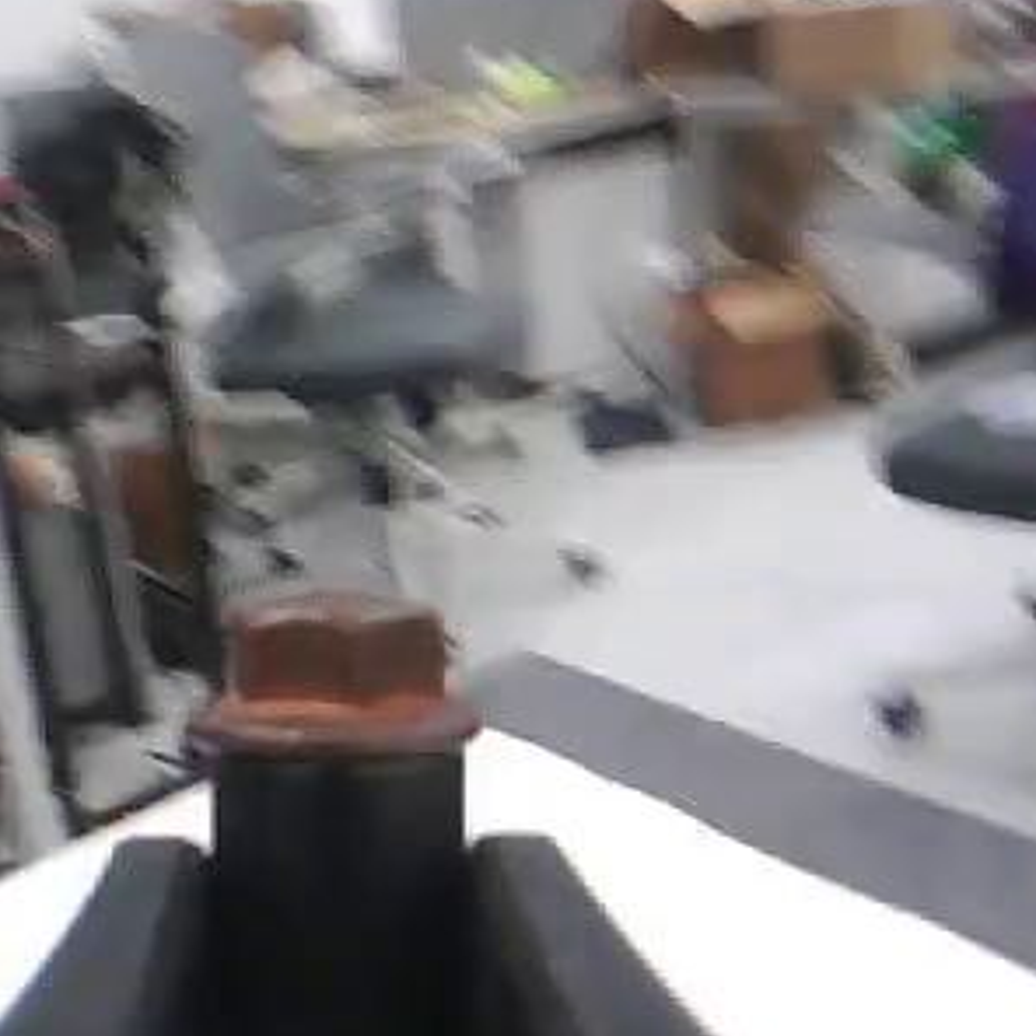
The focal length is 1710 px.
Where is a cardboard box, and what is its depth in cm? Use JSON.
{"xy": [747, 330], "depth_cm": 331.9}
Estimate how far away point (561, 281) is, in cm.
372.3
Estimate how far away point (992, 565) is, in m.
2.595
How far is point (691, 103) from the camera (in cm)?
357.2
